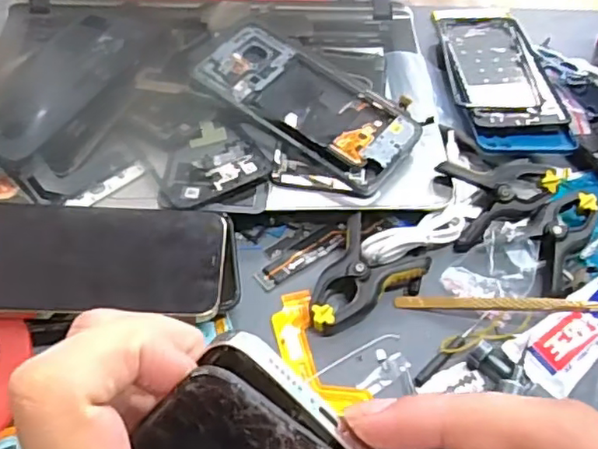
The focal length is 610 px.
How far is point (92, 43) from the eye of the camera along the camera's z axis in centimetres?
48.0

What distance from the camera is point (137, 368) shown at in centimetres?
16.3

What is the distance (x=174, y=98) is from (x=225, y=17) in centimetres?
10.3

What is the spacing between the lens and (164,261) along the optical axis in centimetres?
36.1

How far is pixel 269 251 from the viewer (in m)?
0.411

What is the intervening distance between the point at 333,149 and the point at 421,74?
128 mm

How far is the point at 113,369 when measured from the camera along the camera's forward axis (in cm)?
15.7

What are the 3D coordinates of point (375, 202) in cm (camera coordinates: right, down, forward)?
(5.3, -1.5, 42.1)

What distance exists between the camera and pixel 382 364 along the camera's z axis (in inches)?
14.30

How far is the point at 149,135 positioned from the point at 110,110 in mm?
35

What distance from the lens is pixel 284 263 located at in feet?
1.331

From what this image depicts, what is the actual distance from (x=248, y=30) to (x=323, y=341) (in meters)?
0.246

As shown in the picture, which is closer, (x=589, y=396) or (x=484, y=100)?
(x=589, y=396)

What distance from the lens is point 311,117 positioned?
1.460 ft

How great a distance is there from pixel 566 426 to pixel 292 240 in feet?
0.929

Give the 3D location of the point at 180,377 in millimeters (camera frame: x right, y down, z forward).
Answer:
(-33, 43, 172)

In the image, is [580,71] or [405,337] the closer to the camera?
[405,337]

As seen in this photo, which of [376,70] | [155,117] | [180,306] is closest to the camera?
[180,306]

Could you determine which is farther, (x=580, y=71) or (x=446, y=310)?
(x=580, y=71)

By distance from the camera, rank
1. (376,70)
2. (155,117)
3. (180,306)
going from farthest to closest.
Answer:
(376,70) > (155,117) > (180,306)

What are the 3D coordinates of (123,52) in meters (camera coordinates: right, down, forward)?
(-0.133, -0.130, 0.476)

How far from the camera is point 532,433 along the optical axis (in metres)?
0.147

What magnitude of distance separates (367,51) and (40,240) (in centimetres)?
29.9
